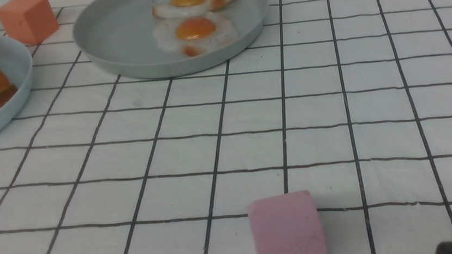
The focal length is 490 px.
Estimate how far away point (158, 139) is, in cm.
37.1
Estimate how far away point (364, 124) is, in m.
0.358
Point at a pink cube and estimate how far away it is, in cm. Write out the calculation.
Position in the image: (284, 214)
Opposite edges: (255, 246), (323, 231)
Size in pixels = sqrt((323 - 255)^2 + (246 - 231)^2) = 70 px
Actual size: about 3.5 cm
Depth = focal length * actual size / size in pixels = 490 * 3.5 / 70 = 24.5 cm
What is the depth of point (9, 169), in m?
0.363
